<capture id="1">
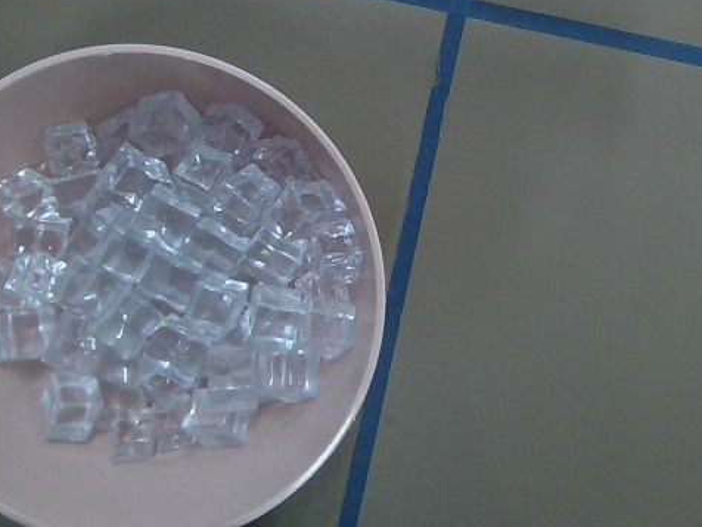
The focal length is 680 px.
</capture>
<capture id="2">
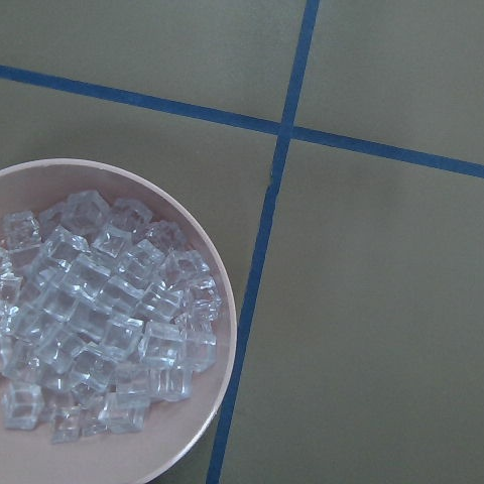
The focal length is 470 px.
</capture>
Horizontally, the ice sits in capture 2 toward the left.
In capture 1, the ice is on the left.
